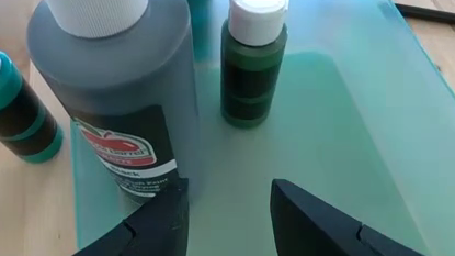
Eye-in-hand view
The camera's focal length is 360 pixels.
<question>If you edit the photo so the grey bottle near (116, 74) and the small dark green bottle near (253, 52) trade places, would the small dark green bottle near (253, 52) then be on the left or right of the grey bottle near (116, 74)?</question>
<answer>left</answer>
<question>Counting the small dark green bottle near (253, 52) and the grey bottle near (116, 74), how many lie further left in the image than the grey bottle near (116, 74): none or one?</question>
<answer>none</answer>
